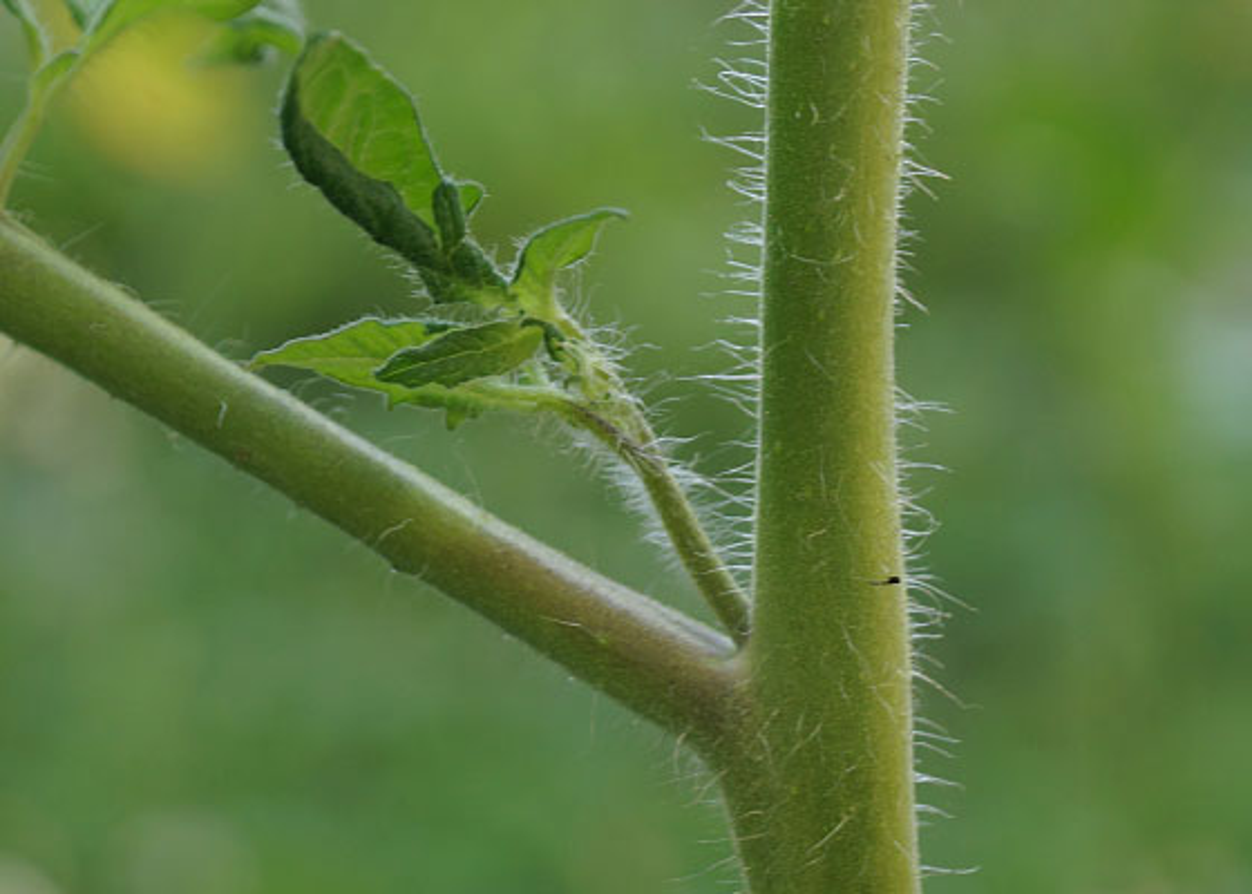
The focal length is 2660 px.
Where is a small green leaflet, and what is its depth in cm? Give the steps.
Location: (383, 168)
Endpoints: (300, 56), (486, 305)
Apparent span = √((486 - 300)² + (305 - 56)²) = 311 px
Physical span ≈ 2.2 cm
Distance = focal length · physical span / apparent span = 2660 · 2.2 / 311 = 18.8 cm
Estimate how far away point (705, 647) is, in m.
0.206
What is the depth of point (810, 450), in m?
0.197
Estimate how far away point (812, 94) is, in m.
0.192
